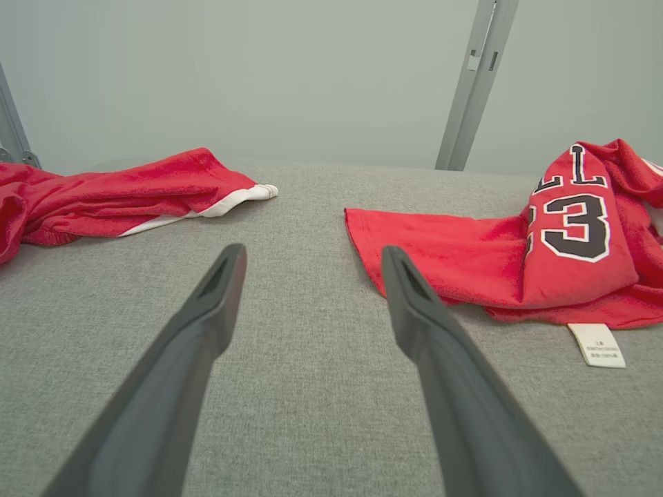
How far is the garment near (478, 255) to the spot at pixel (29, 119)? 93.3 cm
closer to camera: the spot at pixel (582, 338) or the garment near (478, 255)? The spot at pixel (582, 338)
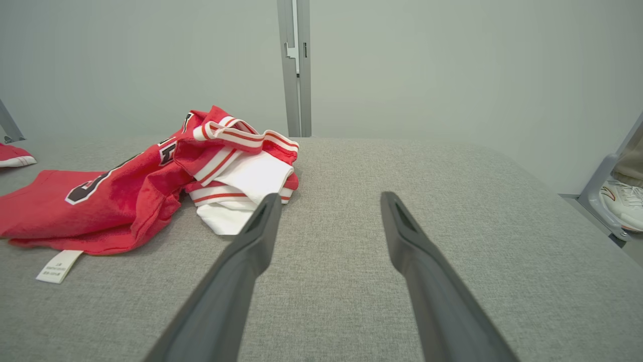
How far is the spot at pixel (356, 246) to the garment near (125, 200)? 22.8 cm
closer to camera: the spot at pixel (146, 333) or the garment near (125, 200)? The spot at pixel (146, 333)
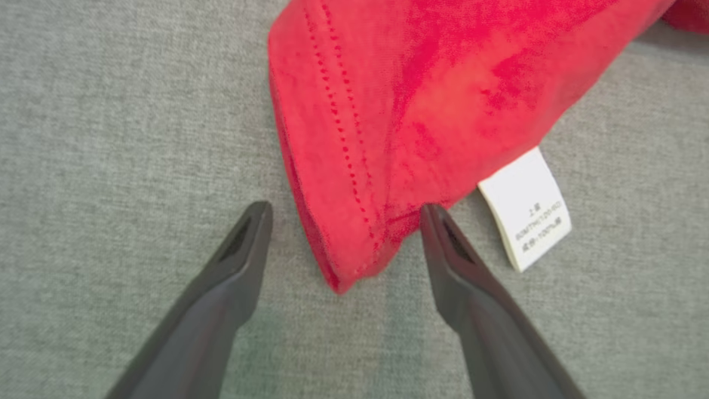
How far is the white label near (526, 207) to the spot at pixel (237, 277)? 9.0 cm
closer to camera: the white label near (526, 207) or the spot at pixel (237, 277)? The spot at pixel (237, 277)
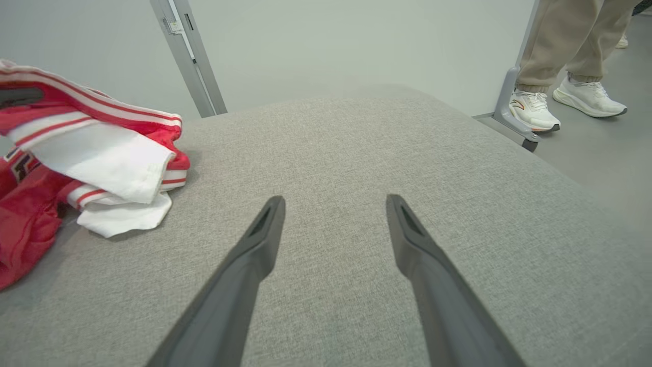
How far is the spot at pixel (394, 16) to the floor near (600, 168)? 86.9 cm
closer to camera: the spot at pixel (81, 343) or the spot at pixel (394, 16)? The spot at pixel (81, 343)
